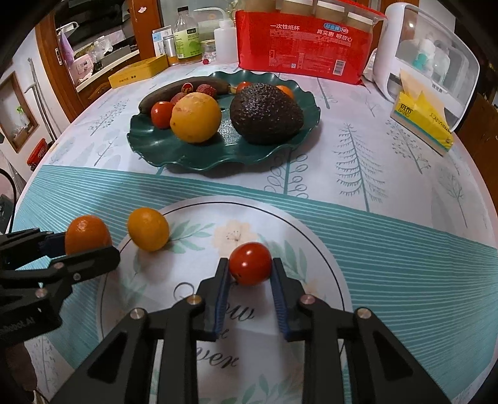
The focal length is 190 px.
### Any idea how wide the cherry tomato at (249, 263) is?
Approximately 2.5 cm.

### what depth is the avocado at
Approximately 15.0 cm.

